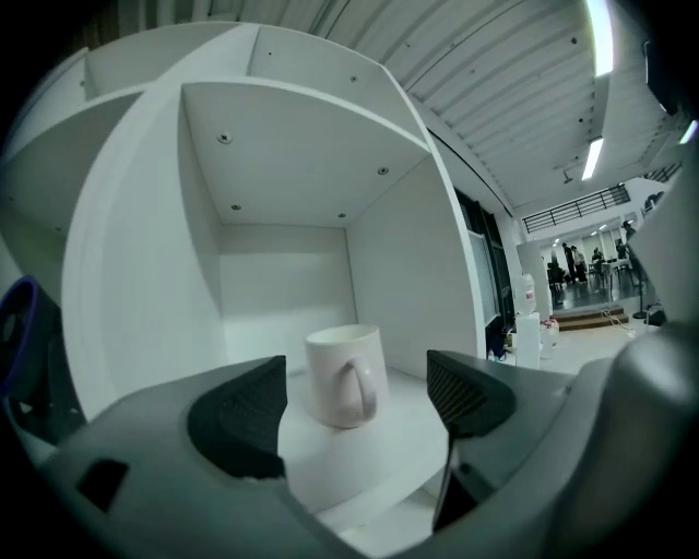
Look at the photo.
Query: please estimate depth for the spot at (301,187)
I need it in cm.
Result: 21 cm
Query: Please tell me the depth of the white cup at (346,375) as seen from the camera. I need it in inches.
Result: 5 in
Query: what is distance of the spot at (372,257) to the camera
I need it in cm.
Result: 29 cm
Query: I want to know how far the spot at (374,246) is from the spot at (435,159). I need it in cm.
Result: 16 cm
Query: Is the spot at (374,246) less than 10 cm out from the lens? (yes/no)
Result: No
